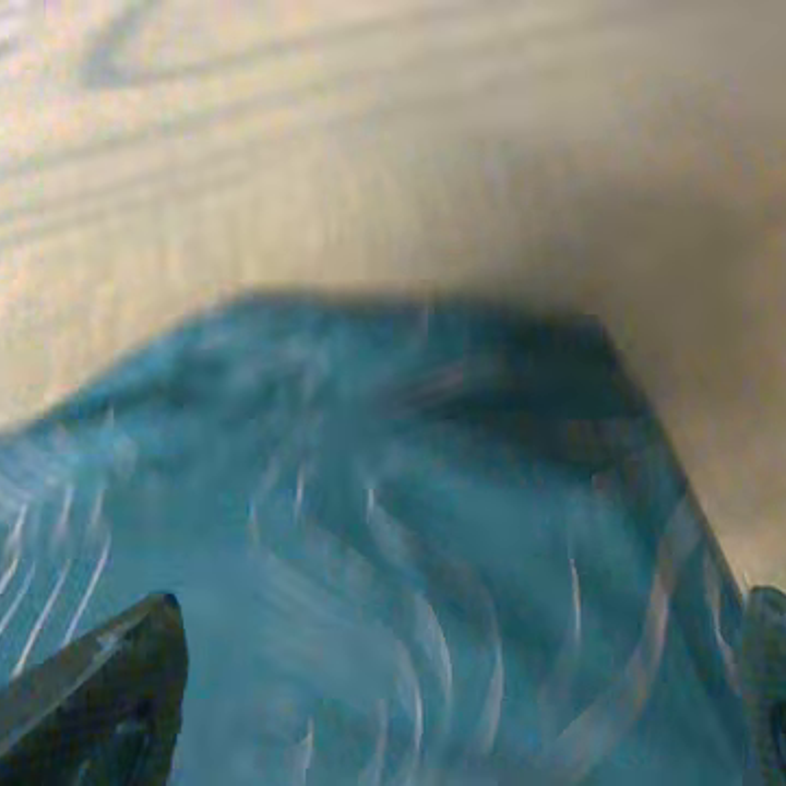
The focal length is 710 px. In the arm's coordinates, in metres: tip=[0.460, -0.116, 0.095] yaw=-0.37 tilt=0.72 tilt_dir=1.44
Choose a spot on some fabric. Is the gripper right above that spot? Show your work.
Fabric: pixel (378, 472)
Going straight down, the gripper lands at: (533, 617)
Offset right in the picture ≈ -0.044 m
Offset up in the picture ≈ 0.040 m
Picture right, in the arm's axes = (cos(yaw), sin(yaw)) = (cos(-0.37), sin(-0.37)) = (0.932, -0.362)
Picture up, in the arm's axes = (-sin(yaw), cos(yaw)) = (0.362, 0.932)
Move = offset right * picture right + offset up * picture up = -0.044 * (0.932, -0.362) + 0.040 * (0.362, 0.932) = (-0.027, 0.053) m
Goal = tip + move = (0.460, -0.116) + (-0.027, 0.053) = (0.433, -0.063) m
Length of the move = sqrt((-0.027)^2 + 0.053^2) = 0.059 m
Lined up (within 0.02 m)? 0.059 >= 0.02, so no
